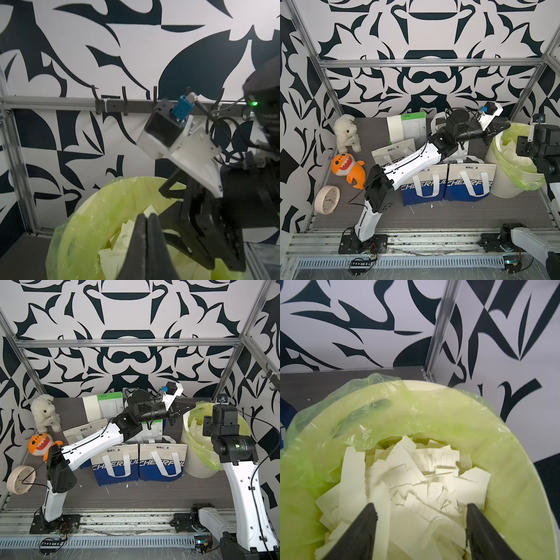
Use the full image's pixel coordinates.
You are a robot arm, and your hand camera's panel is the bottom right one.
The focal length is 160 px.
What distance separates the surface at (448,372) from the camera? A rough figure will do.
0.60 meters.

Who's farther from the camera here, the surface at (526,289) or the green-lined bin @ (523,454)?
The surface at (526,289).

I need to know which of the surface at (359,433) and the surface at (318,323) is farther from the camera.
The surface at (318,323).

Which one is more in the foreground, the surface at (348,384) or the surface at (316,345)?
The surface at (348,384).

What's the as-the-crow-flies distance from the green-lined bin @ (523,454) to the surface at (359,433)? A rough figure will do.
0.19 meters.

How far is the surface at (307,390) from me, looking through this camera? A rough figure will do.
0.52 meters.

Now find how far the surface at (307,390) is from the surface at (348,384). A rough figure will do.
0.46 meters.

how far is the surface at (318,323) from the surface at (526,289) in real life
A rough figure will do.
0.50 meters.

